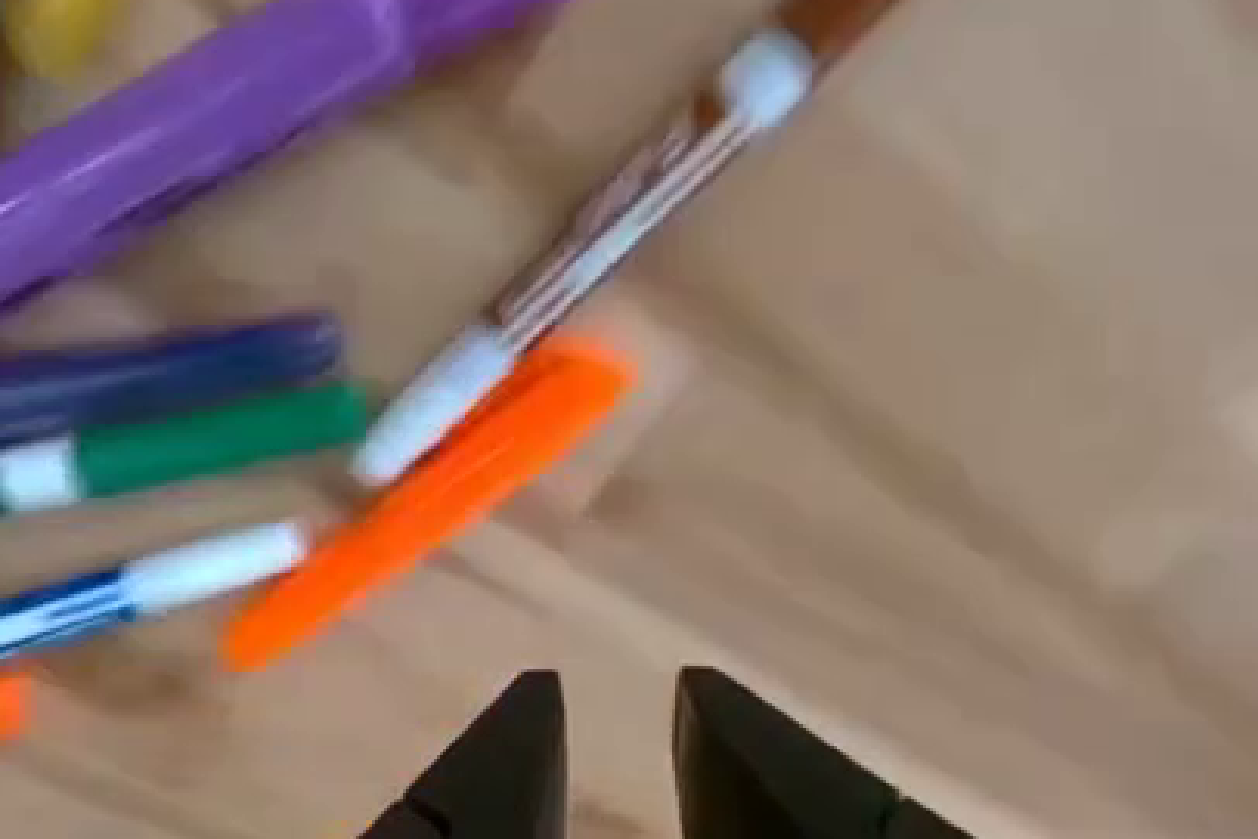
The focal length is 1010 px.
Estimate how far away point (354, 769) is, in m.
0.20
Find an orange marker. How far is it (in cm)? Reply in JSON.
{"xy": [525, 428], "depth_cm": 16.7}
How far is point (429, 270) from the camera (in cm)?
16.1
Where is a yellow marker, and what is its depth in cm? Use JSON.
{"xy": [57, 44], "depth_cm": 13.8}
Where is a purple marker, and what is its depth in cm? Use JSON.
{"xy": [51, 208], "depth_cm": 14.0}
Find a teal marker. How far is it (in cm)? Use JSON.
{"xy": [97, 462], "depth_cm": 16.2}
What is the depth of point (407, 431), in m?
0.17
